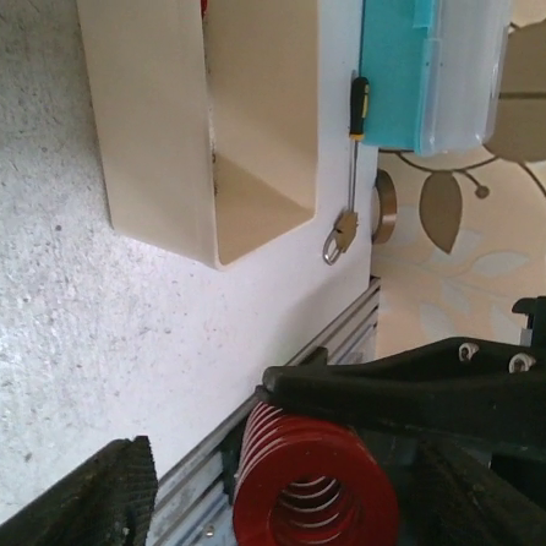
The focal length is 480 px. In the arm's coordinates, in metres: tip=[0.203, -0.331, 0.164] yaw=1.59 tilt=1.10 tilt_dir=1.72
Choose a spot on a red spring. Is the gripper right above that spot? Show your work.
Red spring: at (317, 517)
Spot straight below the gripper: (289, 467)
Error right in the image ≈ -0.002 m
Error up in the image ≈ -0.007 m
Image right, in the arm's axes = (cos(yaw), sin(yaw)) = (cos(1.59), sin(1.59)) = (-0.019, 1.000)
Image up, in the arm's axes = (-sin(yaw), cos(yaw)) = (-1.000, -0.019)
Move = error right × image right + error up × image up = -0.002 × (-0.019, 1.000) + (-0.007) × (-1.000, -0.019) = (0.007, -0.002) m
Target = tip + move = (0.203, -0.331) + (0.007, -0.002) = (0.210, -0.333) m
Length of the move = √(0.007² + (-0.002)²) = 0.007 m
Lined up (within 0.02 m)? 0.007 < 0.02, so yes
